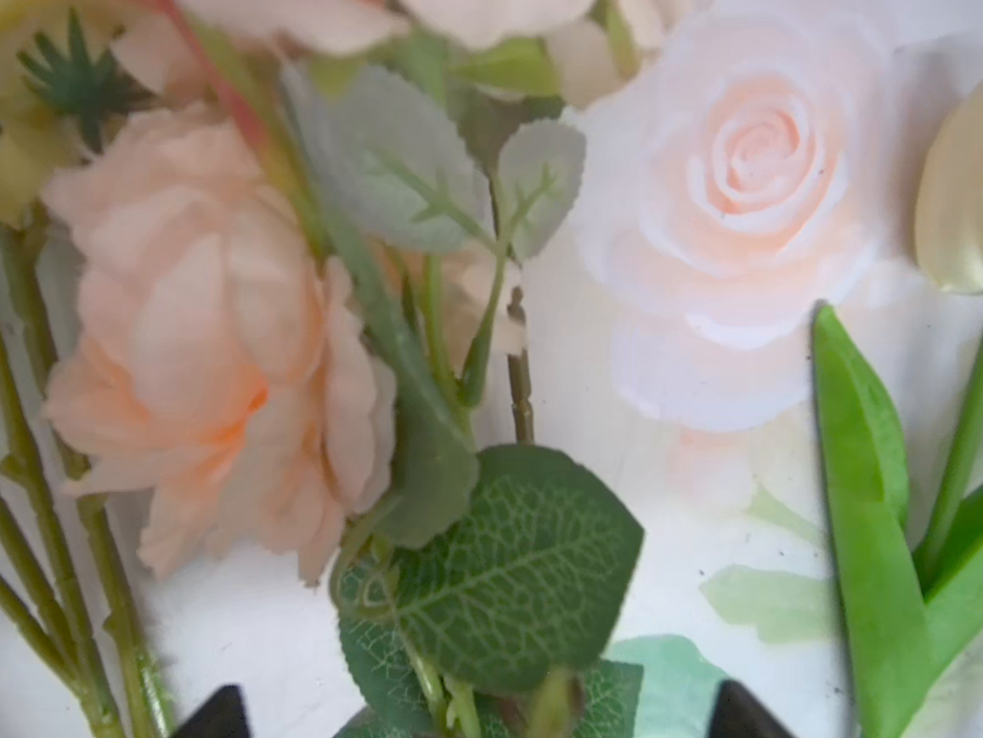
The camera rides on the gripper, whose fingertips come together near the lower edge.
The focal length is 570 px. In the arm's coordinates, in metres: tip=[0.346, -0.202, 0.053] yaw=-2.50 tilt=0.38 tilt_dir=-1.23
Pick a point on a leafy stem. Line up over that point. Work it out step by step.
Leafy stem: at (483, 610)
Spot straight below the gripper: (465, 600)
Error right in the picture ≈ -0.003 m
Error up in the picture ≈ 0.026 m
Picture right, in the arm's axes = (cos(yaw), sin(yaw)) = (cos(-2.50), sin(-2.50)) = (-0.801, -0.598)
Picture up, in the arm's axes = (-sin(yaw), cos(yaw)) = (0.598, -0.801)
Move = error right * picture right + error up * picture up = -0.003 * (-0.801, -0.598) + 0.026 * (0.598, -0.801) = (0.018, -0.019) m
Goal = tip + move = (0.346, -0.202) + (0.018, -0.019) = (0.364, -0.221) m
Distance to move = sqrt(0.018^2 + (-0.019)^2) = 0.026 m
Already lined up (within 0.02 m)? 0.026 >= 0.02, so no
